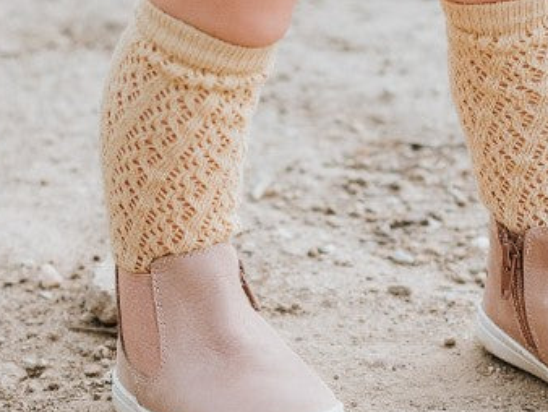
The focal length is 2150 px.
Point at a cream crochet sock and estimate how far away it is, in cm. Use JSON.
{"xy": [174, 137], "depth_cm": 102.8}
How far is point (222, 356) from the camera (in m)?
1.075
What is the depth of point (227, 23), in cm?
98.9
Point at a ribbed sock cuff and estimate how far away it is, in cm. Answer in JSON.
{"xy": [519, 8], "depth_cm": 104.6}
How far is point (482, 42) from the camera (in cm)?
106.2
